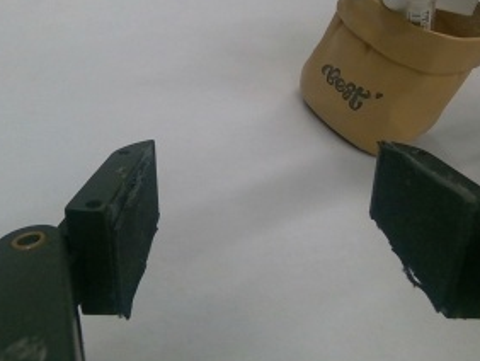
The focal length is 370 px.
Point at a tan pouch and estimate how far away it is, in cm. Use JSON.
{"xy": [387, 68], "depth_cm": 17.9}
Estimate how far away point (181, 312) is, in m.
0.141
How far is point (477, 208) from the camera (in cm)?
6.8
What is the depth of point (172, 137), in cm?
20.4
